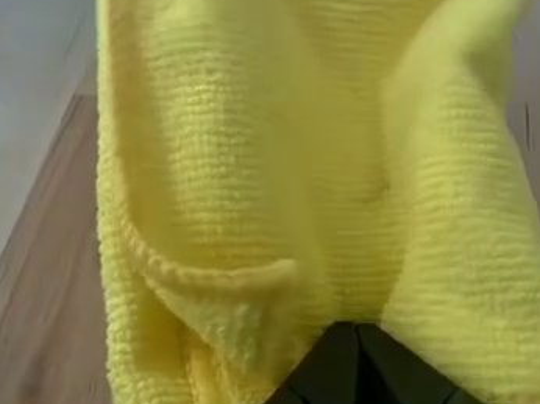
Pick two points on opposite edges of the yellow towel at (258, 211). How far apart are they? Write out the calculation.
Physical span ≈ 8.2 cm
Edges: (99, 212), (536, 210)
Span in pixels = √((536 - 99)² + (212 - 210)²) = 437 px
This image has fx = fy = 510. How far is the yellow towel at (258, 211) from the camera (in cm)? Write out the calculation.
Distance = focal length · physical span / span in pixels = 510 · 8.2 / 437 = 9.6 cm
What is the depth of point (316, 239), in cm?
10.1
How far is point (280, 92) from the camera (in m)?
0.10
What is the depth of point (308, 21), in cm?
11.6
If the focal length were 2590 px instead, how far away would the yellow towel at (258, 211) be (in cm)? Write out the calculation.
Distance = focal length · physical span / span in pixels = 2590 · 8.2 / 437 = 48.6 cm
